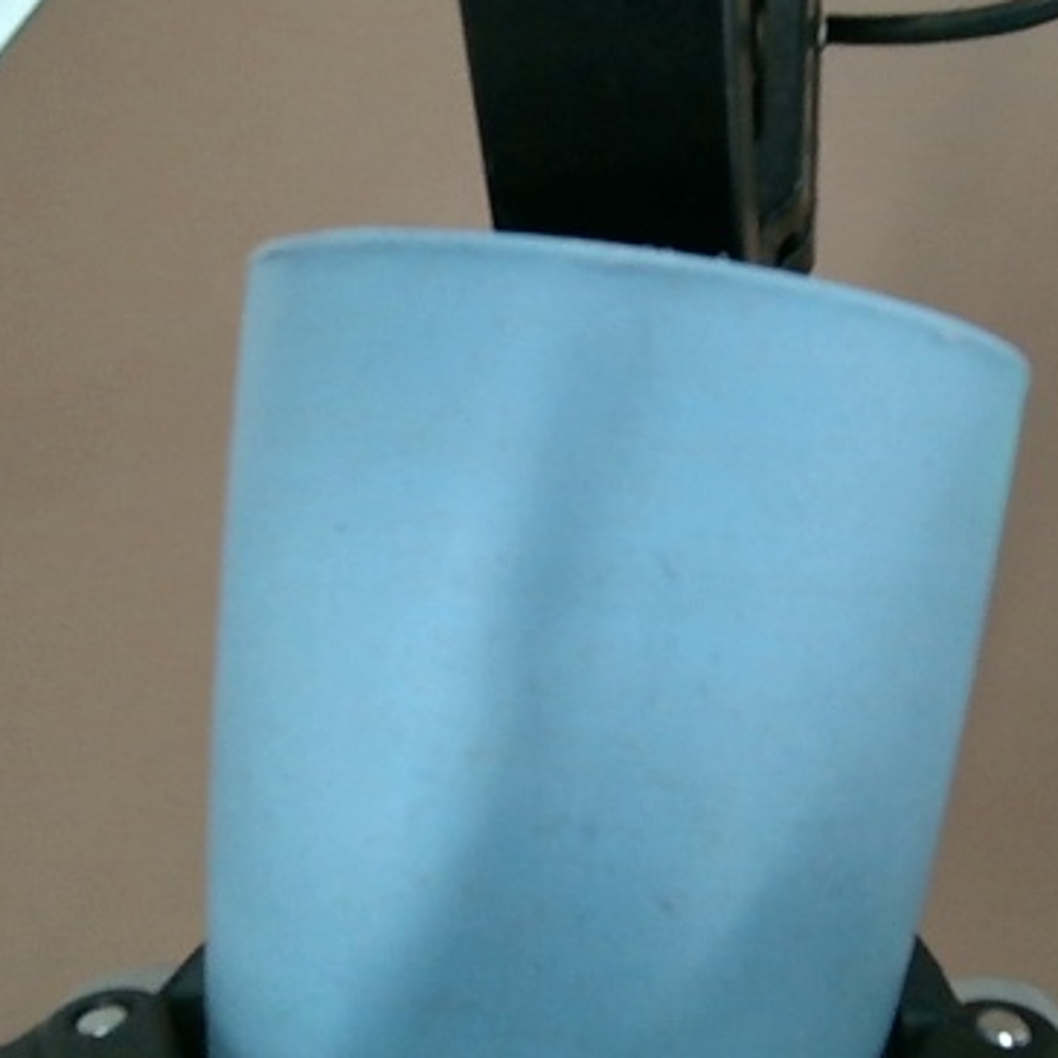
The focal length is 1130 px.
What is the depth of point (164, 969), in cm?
53.5
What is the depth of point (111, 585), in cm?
59.2
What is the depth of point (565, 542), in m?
0.081
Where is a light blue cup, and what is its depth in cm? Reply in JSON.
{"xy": [614, 542], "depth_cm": 8.2}
